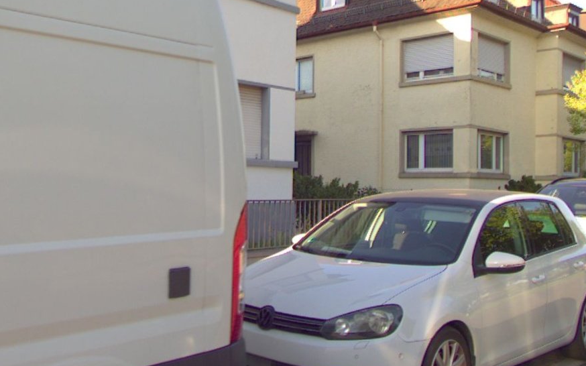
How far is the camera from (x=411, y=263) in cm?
489

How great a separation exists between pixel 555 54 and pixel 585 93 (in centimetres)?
200

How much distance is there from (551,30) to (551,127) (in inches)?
132

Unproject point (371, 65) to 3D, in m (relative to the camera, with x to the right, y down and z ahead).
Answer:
(2.66, -4.03, 24.64)

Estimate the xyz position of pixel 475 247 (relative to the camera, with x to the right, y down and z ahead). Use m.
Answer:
(1.25, 0.43, 5.05)

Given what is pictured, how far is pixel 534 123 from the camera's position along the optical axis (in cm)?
2616

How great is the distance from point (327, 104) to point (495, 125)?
18.9 feet

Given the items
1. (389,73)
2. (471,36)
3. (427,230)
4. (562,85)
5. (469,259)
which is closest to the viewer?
(469,259)

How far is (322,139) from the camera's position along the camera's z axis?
25.9m

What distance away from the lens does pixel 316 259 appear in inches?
199

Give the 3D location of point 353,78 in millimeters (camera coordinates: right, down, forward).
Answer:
(2093, -3647, 25090)

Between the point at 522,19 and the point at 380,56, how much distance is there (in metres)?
4.80

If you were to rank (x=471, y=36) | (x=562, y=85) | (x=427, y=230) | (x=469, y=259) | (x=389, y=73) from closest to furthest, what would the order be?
(x=469, y=259), (x=427, y=230), (x=471, y=36), (x=389, y=73), (x=562, y=85)

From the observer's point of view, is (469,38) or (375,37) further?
(375,37)

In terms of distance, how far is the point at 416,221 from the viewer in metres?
6.29

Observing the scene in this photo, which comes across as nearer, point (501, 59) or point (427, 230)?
point (427, 230)

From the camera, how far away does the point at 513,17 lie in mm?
24127

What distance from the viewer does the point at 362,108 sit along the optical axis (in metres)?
24.9

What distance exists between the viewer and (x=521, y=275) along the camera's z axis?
17.5 ft

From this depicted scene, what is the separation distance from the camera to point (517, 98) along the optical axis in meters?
25.0

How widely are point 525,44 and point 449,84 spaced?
433 centimetres

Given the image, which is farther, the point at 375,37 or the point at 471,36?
the point at 375,37

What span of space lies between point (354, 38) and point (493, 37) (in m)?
4.56
